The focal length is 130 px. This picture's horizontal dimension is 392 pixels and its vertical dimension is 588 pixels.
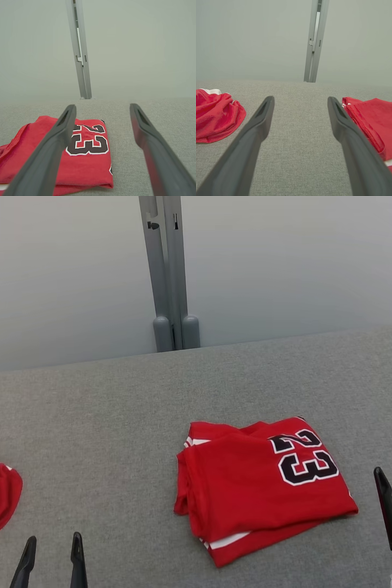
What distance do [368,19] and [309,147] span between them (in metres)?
0.788

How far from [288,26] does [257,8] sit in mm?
175

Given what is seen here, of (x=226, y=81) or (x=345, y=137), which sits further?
(x=226, y=81)

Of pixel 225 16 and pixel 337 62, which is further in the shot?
pixel 337 62

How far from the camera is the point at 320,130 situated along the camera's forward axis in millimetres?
288

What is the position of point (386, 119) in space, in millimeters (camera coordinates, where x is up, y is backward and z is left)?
(-48, -289, -207)

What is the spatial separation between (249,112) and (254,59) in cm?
53.9

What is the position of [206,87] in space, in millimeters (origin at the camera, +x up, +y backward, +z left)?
(37, -440, 290)

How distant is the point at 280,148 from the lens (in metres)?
0.248

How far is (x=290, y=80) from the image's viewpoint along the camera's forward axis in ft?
2.829

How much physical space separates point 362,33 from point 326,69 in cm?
28.4

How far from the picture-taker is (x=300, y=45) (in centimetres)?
75.6

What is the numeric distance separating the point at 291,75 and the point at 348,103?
1.808ft

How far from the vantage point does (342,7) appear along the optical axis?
0.660 meters

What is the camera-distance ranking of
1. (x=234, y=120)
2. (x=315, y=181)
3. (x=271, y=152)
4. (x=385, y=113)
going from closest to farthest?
1. (x=315, y=181)
2. (x=271, y=152)
3. (x=234, y=120)
4. (x=385, y=113)

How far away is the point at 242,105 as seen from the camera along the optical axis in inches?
13.68

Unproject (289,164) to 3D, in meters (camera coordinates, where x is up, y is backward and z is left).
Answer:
(-0.112, -0.225, 0.007)

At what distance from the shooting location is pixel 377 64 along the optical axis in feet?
2.732

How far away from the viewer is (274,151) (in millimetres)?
242

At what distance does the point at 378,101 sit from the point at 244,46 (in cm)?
70.9

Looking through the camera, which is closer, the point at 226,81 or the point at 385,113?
the point at 385,113

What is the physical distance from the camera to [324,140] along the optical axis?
0.267m

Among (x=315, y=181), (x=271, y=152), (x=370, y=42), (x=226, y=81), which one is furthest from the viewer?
(x=370, y=42)
